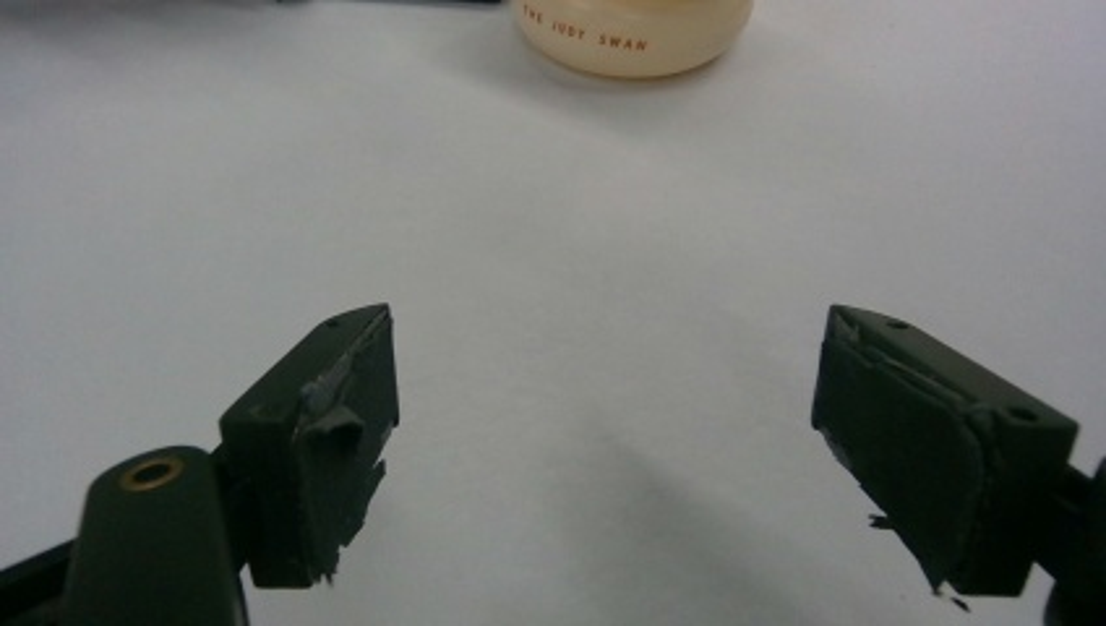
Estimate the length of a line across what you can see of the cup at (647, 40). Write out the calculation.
Actual size ≈ 8.2 cm
Edge pixels: (528, 40), (734, 40)
Size in the image = 734 - 528 = 206 px
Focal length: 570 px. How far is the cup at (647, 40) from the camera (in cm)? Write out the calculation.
Depth = focal length * actual size / size in the image = 570 * 8.2 / 206 = 22.7 cm
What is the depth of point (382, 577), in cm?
12.4
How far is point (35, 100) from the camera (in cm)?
22.4
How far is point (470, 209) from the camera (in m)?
0.19
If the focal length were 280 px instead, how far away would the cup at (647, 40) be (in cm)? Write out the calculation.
Depth = focal length * actual size / size in the image = 280 * 8.2 / 206 = 11.1 cm
